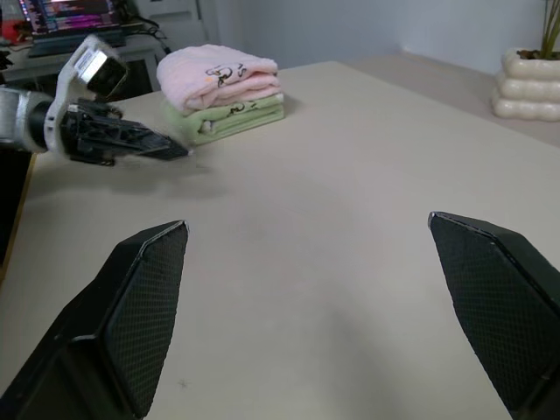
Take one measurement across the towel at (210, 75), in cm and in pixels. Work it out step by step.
Real size ≈ 16.4 cm
Endpoints: (161, 85), (275, 63)
Size in the image = √((275 − 161)² + (85 − 63)²) = 116 px
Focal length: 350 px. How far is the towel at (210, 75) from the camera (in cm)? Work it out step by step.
Distance = focal length × real size ÷ size in the image = 350 × 16.4 ÷ 116 = 49.5 cm
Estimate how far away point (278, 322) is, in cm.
23.5
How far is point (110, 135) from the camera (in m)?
0.31
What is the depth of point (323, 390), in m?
0.20
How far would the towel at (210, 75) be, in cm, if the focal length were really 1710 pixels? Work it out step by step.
Distance = focal length × real size ÷ size in the image = 1710 × 16.4 ÷ 116 = 241.8 cm
